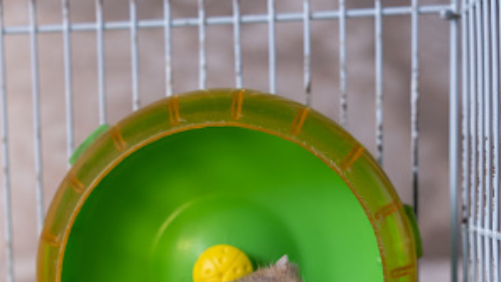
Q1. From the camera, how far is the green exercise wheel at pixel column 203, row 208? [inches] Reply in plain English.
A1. Depth: 22.4 inches.

